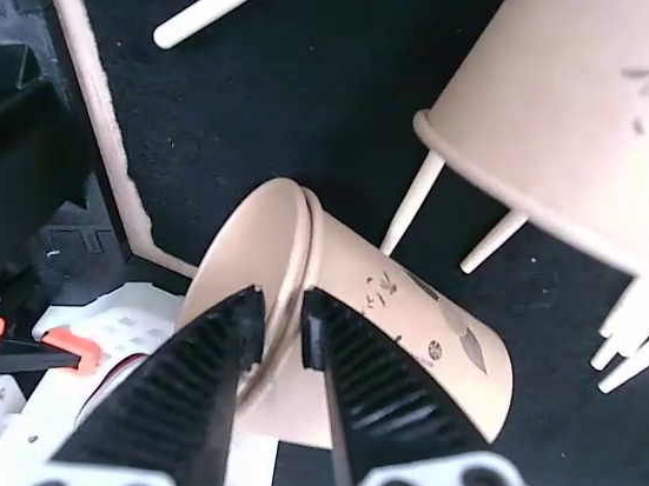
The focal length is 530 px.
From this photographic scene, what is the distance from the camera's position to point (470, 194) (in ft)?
0.548

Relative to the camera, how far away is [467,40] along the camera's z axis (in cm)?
14.1

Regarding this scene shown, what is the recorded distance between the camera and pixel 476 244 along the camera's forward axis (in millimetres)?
177

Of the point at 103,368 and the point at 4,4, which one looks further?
the point at 103,368

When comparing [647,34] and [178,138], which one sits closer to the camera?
[647,34]

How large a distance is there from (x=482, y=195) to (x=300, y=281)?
0.068 m

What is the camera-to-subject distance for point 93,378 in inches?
7.89

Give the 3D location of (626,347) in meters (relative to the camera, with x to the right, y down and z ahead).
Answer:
(0.108, 0.037, 0.195)

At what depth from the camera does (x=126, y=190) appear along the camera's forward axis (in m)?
0.178

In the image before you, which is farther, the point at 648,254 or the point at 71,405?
the point at 71,405

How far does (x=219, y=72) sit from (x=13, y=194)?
0.211ft

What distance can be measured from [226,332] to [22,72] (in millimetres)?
98

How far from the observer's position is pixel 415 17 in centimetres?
13.8

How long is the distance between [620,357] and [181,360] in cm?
17.1

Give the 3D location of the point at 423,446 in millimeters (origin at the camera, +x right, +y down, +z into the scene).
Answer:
(16, 33, 87)

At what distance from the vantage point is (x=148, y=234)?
7.40 inches

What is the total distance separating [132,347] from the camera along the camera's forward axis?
0.640 feet

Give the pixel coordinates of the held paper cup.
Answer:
[411, 350]
